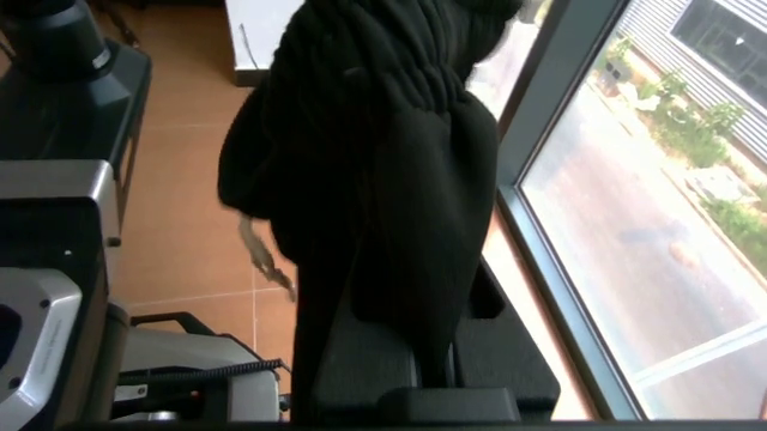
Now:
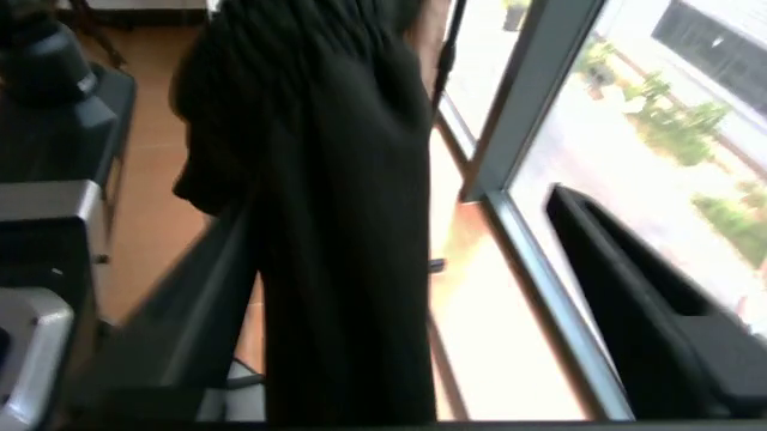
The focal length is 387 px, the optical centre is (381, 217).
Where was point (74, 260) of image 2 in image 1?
[87, 242]
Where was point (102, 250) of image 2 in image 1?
[115, 233]
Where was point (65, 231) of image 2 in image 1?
[77, 212]
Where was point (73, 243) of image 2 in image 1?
[86, 225]
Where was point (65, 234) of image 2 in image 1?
[77, 214]
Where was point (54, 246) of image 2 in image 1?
[66, 226]
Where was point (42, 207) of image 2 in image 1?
[55, 186]
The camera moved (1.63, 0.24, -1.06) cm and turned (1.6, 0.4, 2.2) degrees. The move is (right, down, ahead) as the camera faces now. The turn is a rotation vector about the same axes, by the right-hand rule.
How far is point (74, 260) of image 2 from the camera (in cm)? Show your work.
Match in image 1: (87, 242)
Lens distortion: small
Without the rotation = (87, 242) rotated by (-1.6, -0.4, -2.2) degrees = (83, 264)
Shift in x = 83 − 74 = 9 px, too small to triangulate
Depth ≈ 35.9 cm
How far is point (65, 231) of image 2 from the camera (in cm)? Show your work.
Match in image 1: (77, 212)
Lens distortion: small
Without the rotation = (77, 212) rotated by (-1.6, -0.4, -2.2) degrees = (73, 235)
Shift in x = 73 − 65 = 8 px, too small to triangulate
Depth ≈ 36.0 cm
